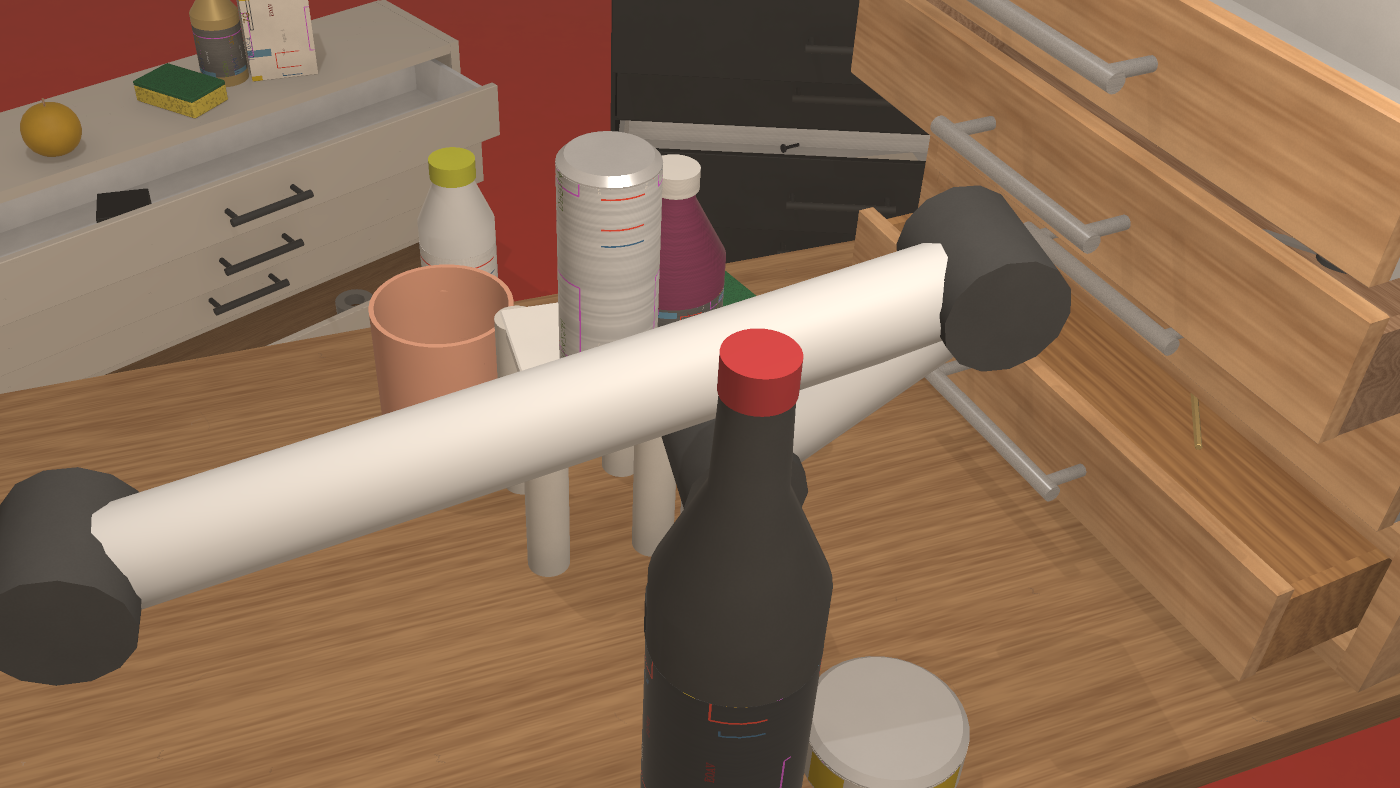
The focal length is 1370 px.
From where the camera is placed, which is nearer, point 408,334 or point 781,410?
point 781,410

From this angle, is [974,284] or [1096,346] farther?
[1096,346]

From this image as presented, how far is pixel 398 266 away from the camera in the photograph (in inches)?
89.68

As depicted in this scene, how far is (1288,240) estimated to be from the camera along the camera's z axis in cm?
75.7

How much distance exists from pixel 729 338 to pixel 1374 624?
1.506 feet

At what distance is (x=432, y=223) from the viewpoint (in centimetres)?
89.5

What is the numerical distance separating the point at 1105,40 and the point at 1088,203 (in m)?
0.093

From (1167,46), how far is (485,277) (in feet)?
1.389

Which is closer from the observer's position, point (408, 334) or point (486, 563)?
point (486, 563)

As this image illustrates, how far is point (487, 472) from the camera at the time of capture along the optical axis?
1.959ft

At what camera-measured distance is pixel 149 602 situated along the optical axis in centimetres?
58.0

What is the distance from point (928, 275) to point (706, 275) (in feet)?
0.698

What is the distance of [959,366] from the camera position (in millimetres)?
896

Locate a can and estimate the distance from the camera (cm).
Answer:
(885,727), 69.3 cm

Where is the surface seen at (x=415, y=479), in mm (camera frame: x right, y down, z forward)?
(-122, 37, 588)

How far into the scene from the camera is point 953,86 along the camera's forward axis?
807mm

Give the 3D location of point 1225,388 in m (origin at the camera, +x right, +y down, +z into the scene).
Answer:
(0.301, -0.003, 0.787)

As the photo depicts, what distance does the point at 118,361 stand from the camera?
1887 millimetres
